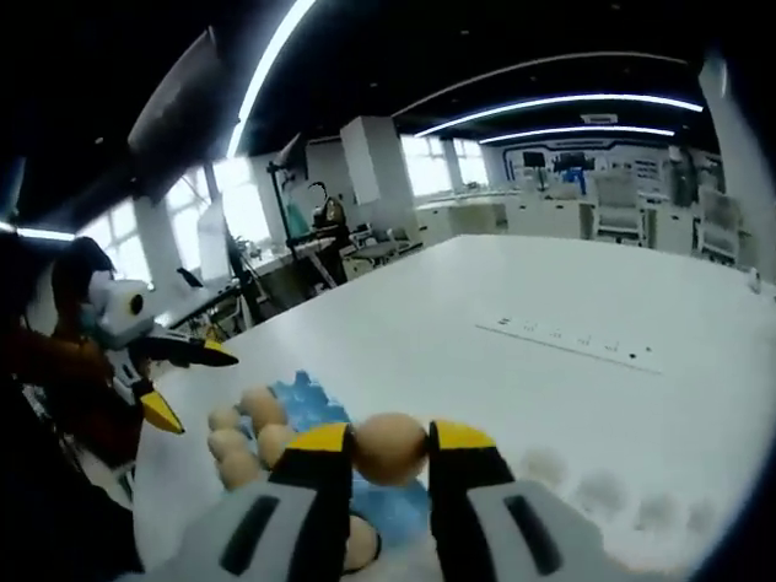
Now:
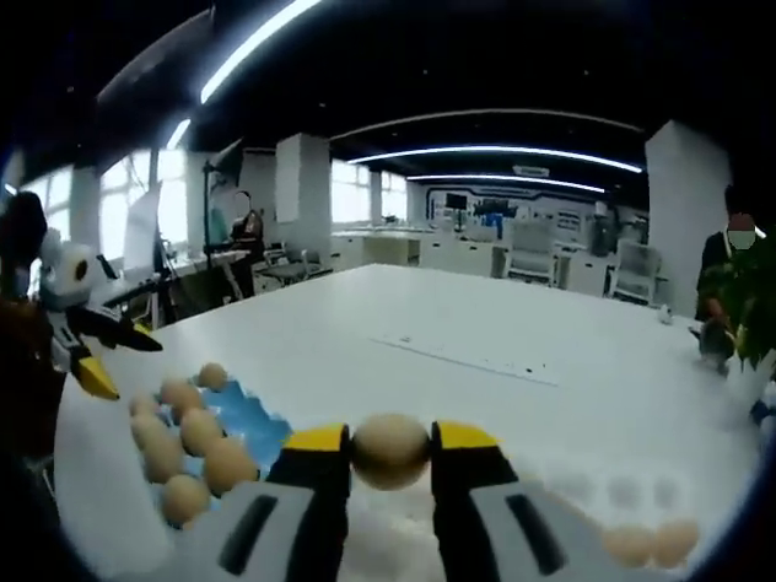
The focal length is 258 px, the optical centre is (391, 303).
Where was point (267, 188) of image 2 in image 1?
[340, 174]
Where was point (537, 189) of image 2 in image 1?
[610, 138]
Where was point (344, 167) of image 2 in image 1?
[414, 141]
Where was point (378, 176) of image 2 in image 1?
[451, 144]
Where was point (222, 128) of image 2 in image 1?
[278, 127]
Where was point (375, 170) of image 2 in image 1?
[445, 138]
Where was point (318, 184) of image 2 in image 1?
[391, 162]
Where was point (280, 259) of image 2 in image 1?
[368, 240]
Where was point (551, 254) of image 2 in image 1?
[638, 208]
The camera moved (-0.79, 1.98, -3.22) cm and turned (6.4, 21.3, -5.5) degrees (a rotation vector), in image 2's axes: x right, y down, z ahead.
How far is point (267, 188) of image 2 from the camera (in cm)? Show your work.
Same point in image 1: (340, 174)
Lens distortion: too large to triangulate
Depth ≈ 426.2 cm
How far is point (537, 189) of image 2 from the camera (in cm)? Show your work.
Same point in image 1: (610, 138)
Lens distortion: too large to triangulate
Depth ≈ 559.8 cm
